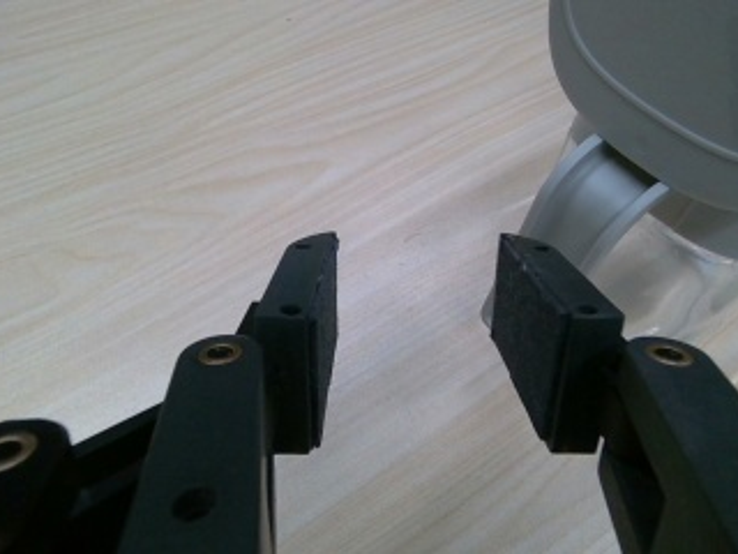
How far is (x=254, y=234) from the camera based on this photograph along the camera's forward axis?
0.22 m

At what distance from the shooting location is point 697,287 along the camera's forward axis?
207 millimetres

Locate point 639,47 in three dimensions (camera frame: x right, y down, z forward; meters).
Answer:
(0.057, -0.049, 0.103)

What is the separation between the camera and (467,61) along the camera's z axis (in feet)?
0.97

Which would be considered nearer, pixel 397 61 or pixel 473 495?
pixel 473 495

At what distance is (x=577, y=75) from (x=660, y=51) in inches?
0.76

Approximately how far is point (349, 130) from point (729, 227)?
0.18 m

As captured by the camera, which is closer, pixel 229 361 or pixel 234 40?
pixel 229 361

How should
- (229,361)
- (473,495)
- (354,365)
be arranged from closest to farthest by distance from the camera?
(229,361), (473,495), (354,365)

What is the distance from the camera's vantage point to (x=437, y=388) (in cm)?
18.1

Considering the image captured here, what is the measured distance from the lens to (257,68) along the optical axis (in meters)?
0.28

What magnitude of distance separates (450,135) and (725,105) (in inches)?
6.71

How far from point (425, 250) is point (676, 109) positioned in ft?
0.40

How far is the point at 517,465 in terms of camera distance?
166 millimetres

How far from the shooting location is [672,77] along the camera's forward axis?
10.1cm

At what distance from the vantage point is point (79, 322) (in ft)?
0.63

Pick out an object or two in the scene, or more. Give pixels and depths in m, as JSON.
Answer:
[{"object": "lid", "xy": [729, 95], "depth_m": 0.093}]

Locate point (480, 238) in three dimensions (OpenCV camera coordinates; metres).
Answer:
(0.049, -0.017, 0.220)
